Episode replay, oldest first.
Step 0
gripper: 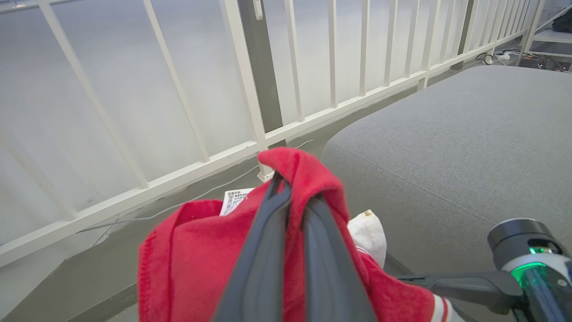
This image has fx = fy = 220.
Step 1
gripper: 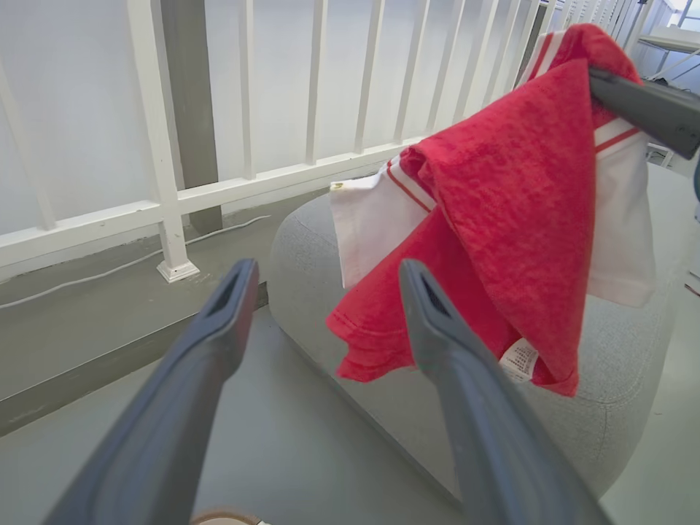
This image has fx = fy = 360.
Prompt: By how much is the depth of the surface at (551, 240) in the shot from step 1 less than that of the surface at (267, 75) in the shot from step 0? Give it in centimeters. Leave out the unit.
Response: 73.0

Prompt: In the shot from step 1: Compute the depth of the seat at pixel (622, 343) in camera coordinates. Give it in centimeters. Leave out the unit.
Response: 41.2

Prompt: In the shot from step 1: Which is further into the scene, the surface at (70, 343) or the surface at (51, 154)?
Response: surface at (51, 154)

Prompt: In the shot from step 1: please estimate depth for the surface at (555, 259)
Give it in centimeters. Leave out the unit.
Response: 22.6

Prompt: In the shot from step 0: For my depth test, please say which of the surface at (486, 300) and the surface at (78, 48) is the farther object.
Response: surface at (78, 48)

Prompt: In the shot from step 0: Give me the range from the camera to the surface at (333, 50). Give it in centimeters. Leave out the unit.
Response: 86.5

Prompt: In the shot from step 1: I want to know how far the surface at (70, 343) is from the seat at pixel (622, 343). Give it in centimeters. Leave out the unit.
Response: 83.1

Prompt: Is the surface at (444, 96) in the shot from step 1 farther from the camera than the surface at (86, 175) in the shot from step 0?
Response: yes

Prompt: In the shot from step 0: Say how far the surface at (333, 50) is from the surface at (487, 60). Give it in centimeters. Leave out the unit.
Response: 165.0

